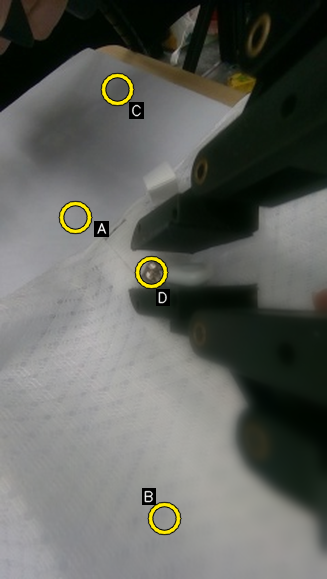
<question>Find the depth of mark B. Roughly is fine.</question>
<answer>9 cm.</answer>
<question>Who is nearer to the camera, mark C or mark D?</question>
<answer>Mark D, I think.</answer>
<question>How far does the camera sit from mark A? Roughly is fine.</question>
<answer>It's about 16 cm away.</answer>
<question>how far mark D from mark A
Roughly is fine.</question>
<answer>~6 cm</answer>
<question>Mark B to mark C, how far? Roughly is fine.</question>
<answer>Straight line: 24 cm.</answer>
